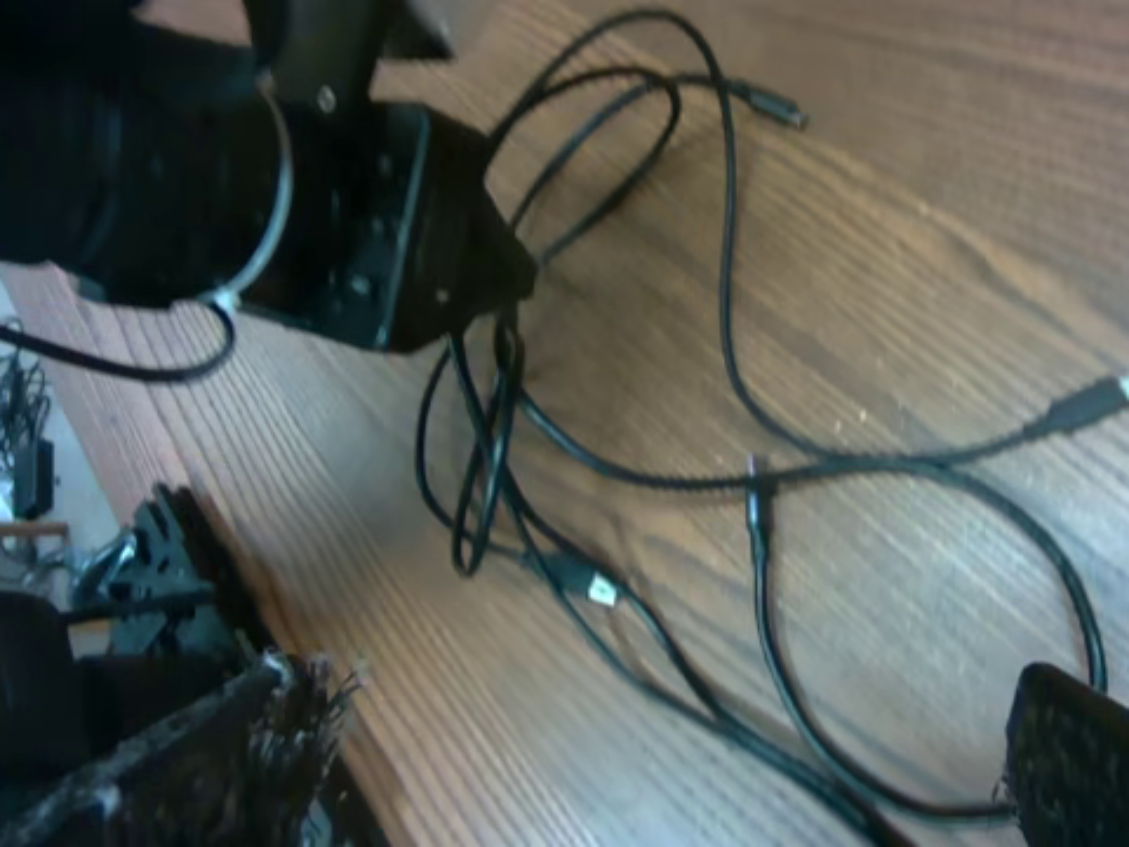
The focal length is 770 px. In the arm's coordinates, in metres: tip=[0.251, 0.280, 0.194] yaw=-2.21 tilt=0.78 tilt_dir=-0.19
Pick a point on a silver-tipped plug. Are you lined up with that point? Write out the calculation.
Silver-tipped plug: pixel (1118, 387)
Going straight down, the gripper lands at: (902, 650)
Error right in the picture ≈ 0.080 m
Error up in the picture ≈ 0.089 m
Picture right, in the arm's axes = (cos(yaw), sin(yaw)) = (cos(-2.21), sin(-2.21)) = (-0.597, -0.803)
Picture up, in the arm's axes = (-sin(yaw), cos(yaw)) = (0.803, -0.597)
Move = error right × picture right + error up × picture up = 0.080 × (-0.597, -0.803) + 0.089 × (0.803, -0.597) = (0.024, -0.117) m
New position = tip + move = (0.251, 0.280) + (0.024, -0.117) = (0.275, 0.163) m
Distance to move = √(0.024² + (-0.117)²) = 0.119 m
Lined up (within 0.02 m)? 0.119 ≥ 0.02, so no
